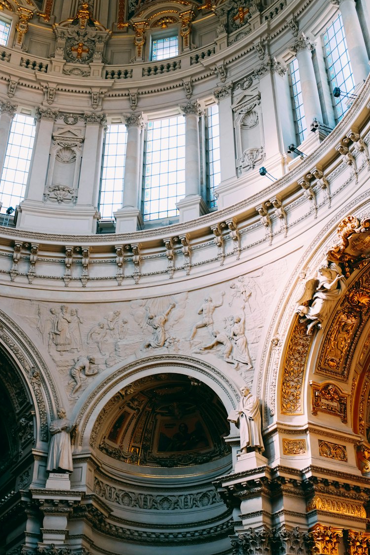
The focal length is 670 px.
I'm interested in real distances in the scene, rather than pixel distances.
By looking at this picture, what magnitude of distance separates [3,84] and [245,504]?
18601 mm

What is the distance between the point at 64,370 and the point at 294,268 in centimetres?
781

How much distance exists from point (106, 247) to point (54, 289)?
2.24 metres

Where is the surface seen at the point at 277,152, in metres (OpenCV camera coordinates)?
(3.03, -4.12, 22.27)

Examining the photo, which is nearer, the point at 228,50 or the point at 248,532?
the point at 248,532

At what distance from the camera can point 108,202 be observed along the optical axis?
1000 inches

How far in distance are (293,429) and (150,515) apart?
20.5 ft

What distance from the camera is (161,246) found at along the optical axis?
22742 millimetres

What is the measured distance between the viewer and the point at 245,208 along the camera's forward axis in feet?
69.0

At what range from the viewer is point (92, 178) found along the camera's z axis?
25.2 m

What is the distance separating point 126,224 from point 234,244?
4465mm

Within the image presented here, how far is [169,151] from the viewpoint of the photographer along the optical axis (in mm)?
26258

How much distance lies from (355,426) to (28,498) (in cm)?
943

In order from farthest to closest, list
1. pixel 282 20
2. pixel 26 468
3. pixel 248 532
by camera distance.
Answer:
pixel 282 20 > pixel 26 468 > pixel 248 532

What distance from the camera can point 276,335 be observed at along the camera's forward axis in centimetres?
1895

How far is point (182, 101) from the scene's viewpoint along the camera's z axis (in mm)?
26821

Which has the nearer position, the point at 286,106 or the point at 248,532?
the point at 248,532

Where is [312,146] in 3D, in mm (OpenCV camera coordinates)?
(3884, -3992, 20605)

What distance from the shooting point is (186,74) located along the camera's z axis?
2693cm

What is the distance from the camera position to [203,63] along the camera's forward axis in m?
26.6

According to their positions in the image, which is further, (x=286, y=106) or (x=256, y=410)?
(x=286, y=106)

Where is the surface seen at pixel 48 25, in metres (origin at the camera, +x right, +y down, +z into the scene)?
(-5.86, -10.82, 29.35)

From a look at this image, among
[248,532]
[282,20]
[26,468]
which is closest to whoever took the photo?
[248,532]
